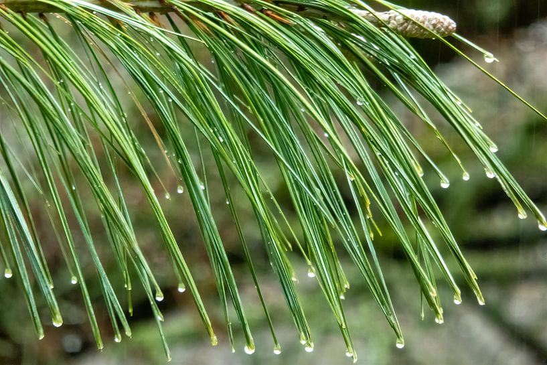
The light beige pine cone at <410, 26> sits 396 millimeters from the camera.
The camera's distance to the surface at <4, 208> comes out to 338 millimeters.
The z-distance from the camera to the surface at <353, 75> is 374 millimeters.
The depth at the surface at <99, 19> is 355 millimeters.
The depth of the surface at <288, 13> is 379 millimeters.
